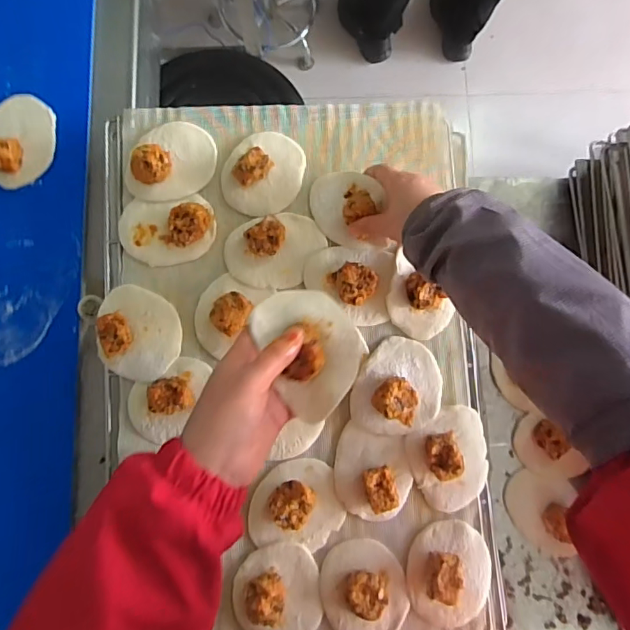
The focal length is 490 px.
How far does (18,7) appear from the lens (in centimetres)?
61.3

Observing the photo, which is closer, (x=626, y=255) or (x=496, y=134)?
(x=626, y=255)

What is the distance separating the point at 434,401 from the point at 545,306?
0.208m

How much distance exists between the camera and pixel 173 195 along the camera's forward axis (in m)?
0.552

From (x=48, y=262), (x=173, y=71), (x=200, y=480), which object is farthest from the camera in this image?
(x=173, y=71)

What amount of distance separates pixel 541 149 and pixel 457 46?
1.338ft

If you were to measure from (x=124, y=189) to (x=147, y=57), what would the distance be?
0.235m

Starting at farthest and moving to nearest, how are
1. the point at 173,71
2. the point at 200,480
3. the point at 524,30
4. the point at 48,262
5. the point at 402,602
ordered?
the point at 524,30, the point at 173,71, the point at 48,262, the point at 402,602, the point at 200,480

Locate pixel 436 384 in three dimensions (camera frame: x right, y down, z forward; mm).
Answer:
(133, 76, 547)

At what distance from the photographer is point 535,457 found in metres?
0.638

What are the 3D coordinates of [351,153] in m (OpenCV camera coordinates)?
(0.043, -0.191, 0.577)

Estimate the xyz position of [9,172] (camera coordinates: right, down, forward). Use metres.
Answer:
(-0.361, -0.169, 0.576)

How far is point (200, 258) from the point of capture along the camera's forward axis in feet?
1.814

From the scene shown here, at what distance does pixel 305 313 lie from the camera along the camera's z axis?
407 mm

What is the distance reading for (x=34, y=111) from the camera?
59.6cm

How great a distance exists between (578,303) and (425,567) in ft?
1.064

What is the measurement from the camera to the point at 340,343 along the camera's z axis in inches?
15.87

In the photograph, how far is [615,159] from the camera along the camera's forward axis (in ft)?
1.996

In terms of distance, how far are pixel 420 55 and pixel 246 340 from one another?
1.471 meters

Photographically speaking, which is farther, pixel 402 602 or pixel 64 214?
pixel 64 214

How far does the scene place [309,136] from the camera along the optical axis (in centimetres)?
57.6

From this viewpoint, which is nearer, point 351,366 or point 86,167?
point 351,366

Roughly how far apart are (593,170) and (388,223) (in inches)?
12.81
